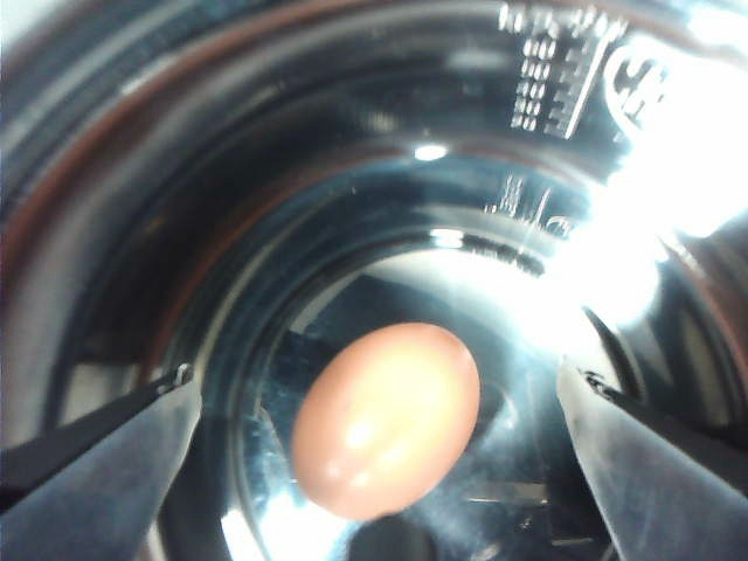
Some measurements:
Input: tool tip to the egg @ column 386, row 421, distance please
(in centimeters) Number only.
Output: 1.1
